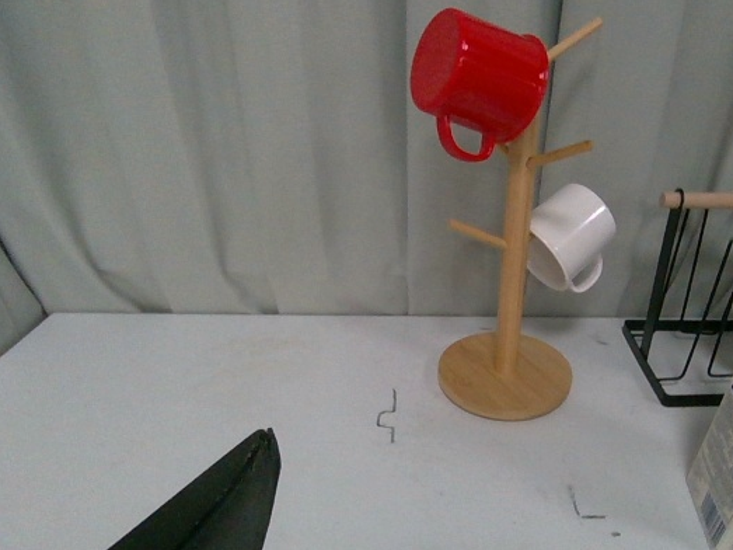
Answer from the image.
To set a cup down as far from the white mug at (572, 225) as possible, which side of the image should it go on, right or left?
Answer: left
With x growing to the right, is centre_x minus the cup's x less than zero?
Answer: yes
For the wooden mug tree and the cup to be equally far from the camera by moving only the wooden mug tree, should the wooden mug tree go toward the camera or away from the camera?
Answer: toward the camera
Viewed in portrait after an anticlockwise quarter-turn, does the wooden mug tree lie toward the top or bottom?
Answer: top
Should the photographer's focus distance for the wooden mug tree be set farther or nearer compared with that for the cup?
Answer: farther
